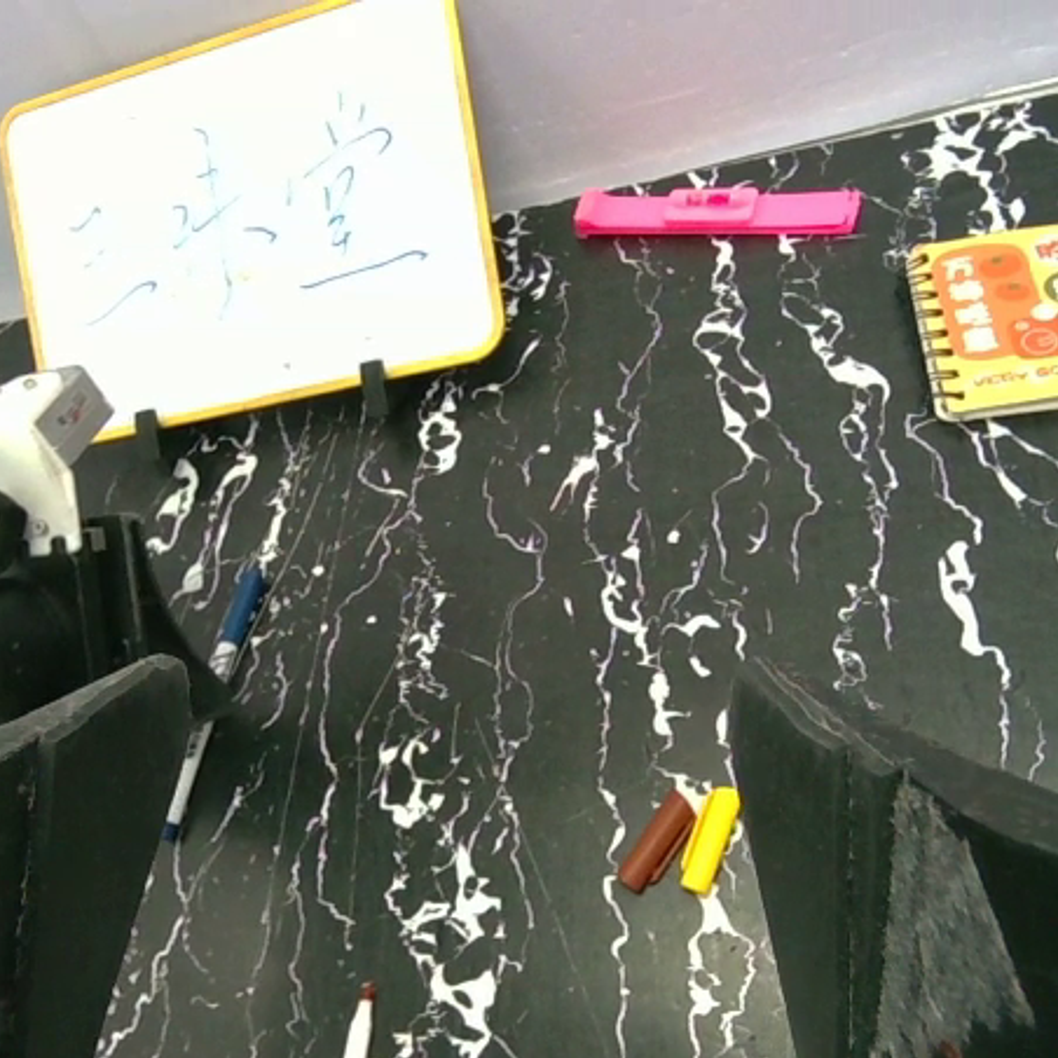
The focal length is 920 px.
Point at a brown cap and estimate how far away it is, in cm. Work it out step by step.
Position in the image: (670, 829)
Endpoints: (628, 889), (687, 804)
Size in the image = sqrt((687 - 628)**2 + (889 - 804)**2) = 103 px
True size ~ 4.0 cm
Distance = focal length * true size / size in the image = 920 * 4.0 / 103 = 35.7 cm
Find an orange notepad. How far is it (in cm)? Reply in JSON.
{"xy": [1024, 328], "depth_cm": 41.6}
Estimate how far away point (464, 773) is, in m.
0.41
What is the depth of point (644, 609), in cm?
42.0
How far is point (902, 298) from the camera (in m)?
0.46
